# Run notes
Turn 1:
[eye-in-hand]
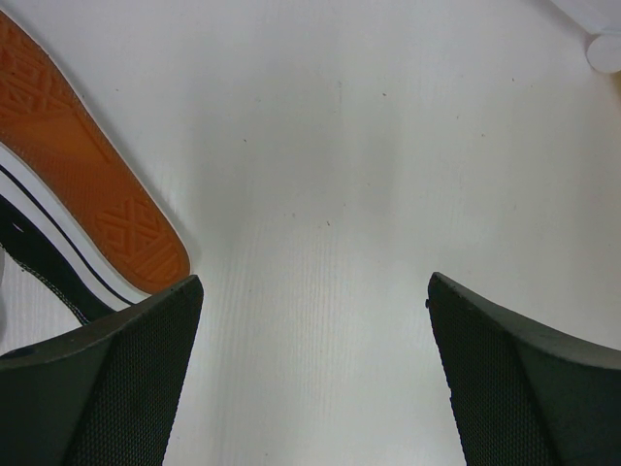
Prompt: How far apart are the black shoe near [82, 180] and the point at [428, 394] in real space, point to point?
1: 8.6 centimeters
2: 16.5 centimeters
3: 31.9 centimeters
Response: 3

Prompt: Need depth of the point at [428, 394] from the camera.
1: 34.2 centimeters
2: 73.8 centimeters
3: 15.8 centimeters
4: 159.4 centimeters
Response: 1

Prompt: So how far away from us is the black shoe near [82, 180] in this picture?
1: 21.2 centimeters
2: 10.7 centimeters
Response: 1

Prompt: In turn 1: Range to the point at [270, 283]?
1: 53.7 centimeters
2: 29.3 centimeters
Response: 2

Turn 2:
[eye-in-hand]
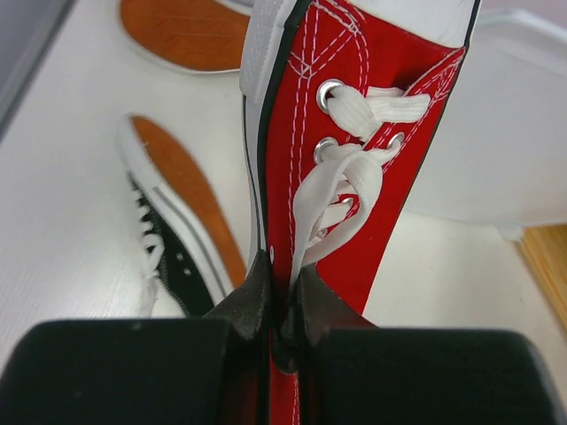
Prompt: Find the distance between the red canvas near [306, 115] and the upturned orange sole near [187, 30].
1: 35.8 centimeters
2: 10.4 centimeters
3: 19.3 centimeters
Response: 1

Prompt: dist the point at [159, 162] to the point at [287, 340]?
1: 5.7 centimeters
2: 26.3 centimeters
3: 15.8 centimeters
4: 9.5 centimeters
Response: 2

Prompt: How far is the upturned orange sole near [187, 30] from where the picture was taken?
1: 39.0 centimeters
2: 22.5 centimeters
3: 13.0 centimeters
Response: 1

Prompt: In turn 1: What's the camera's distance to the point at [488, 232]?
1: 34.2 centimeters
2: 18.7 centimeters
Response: 1

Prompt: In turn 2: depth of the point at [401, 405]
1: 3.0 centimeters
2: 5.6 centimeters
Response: 1

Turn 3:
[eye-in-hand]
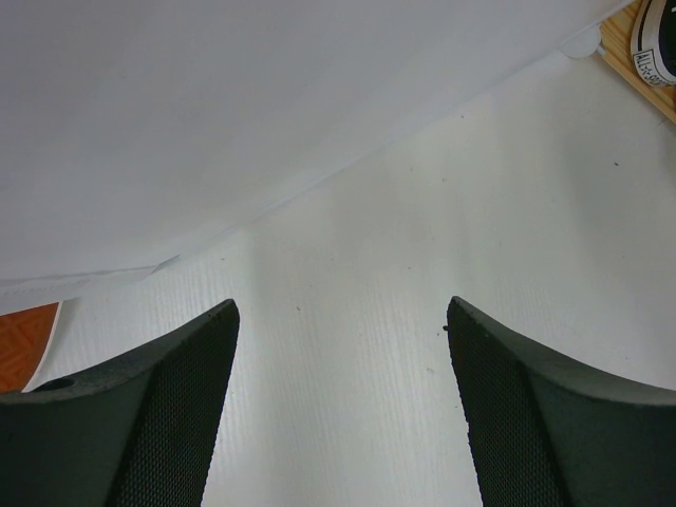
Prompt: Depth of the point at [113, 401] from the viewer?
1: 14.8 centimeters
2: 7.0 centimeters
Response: 2

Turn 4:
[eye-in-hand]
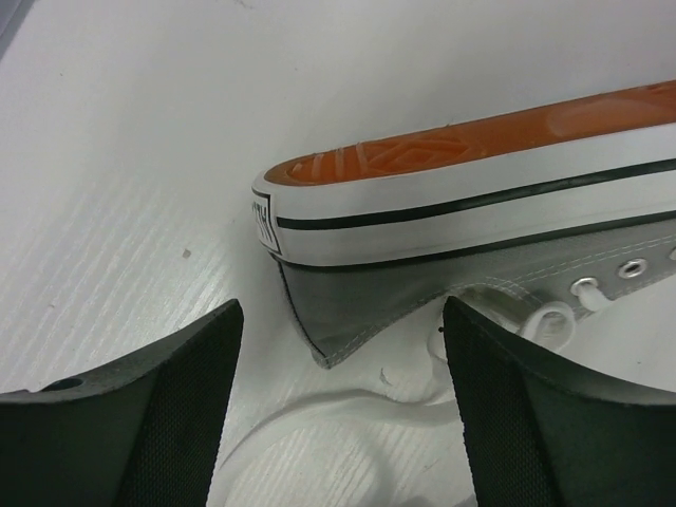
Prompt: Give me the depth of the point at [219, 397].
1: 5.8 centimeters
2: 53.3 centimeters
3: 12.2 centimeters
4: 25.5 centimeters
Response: 3

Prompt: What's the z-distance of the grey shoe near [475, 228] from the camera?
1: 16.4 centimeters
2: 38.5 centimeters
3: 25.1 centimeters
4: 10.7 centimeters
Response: 4

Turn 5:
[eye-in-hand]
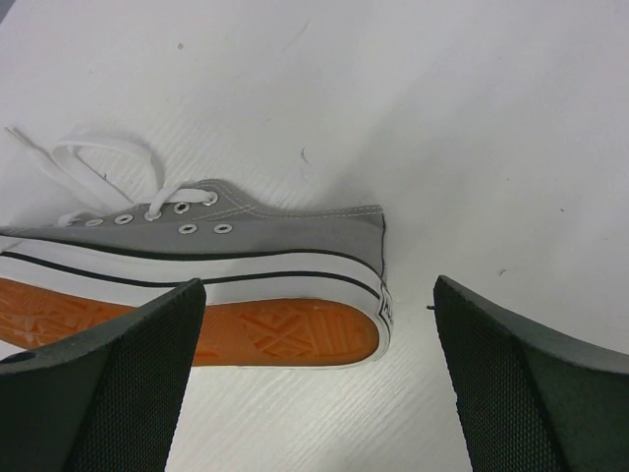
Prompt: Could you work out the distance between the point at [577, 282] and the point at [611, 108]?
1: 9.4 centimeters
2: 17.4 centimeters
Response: 1

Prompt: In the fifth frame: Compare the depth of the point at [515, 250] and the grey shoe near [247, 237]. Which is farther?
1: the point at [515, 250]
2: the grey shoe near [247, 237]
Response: 1

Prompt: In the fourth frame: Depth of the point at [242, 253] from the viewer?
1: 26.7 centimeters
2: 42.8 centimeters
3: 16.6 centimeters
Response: 3

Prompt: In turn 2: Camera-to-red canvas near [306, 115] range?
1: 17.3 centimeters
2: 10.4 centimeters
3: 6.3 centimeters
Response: 2

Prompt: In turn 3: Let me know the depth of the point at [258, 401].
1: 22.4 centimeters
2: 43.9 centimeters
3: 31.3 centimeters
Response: 3

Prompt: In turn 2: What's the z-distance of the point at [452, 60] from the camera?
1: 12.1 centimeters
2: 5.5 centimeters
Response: 1

